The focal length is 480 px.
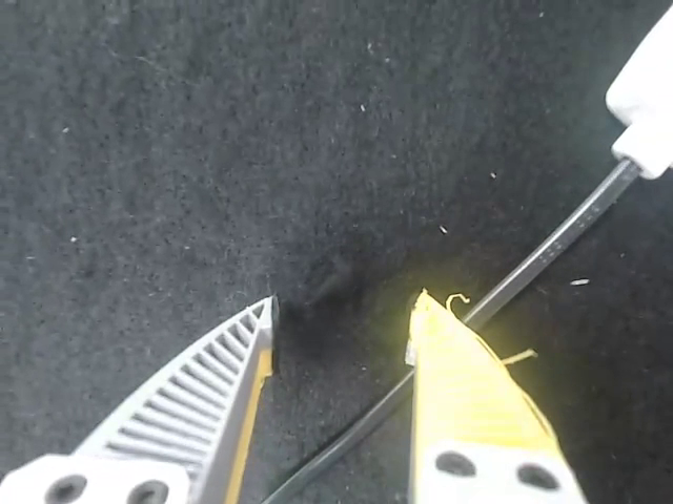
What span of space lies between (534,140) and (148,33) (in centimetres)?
9.8

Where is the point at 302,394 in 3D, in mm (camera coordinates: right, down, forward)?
(-6, 40, 129)

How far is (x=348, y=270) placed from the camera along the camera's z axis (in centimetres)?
12.4

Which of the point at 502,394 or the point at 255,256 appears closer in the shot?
the point at 502,394

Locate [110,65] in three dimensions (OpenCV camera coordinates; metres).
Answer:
(-0.053, -0.045, 0.120)

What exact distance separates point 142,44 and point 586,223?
11.8 centimetres

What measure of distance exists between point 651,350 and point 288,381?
94mm

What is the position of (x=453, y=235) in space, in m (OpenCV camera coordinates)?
(0.033, -0.002, 0.121)

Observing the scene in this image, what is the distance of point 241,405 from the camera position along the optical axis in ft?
0.30

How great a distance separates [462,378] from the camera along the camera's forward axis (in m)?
0.10

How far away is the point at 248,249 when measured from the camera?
12.4 centimetres

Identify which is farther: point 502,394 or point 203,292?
point 203,292

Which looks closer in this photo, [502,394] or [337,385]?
[502,394]

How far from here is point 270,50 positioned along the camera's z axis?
0.386ft

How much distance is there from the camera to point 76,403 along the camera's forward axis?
0.13 m

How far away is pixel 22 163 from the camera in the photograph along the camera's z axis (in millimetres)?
124

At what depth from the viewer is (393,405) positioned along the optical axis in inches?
5.03

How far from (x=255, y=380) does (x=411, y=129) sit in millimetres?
70

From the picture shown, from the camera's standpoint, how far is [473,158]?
11.8 centimetres

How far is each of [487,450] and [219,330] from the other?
0.193 feet

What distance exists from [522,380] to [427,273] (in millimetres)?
38
